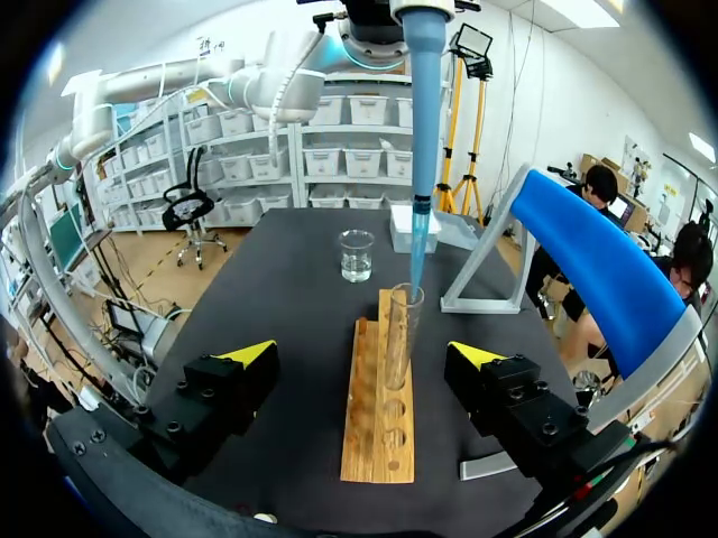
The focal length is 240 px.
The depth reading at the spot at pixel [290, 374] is 11.6 inches.
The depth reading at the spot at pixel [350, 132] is 74.1 inches.
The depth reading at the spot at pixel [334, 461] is 7.9 inches.
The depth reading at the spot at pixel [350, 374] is 11.3 inches.
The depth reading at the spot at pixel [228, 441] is 7.8 inches.
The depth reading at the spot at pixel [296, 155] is 66.5 inches.
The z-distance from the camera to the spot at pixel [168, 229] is 55.1 inches.
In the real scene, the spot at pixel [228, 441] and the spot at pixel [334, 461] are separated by 5.5 inches, point to point.
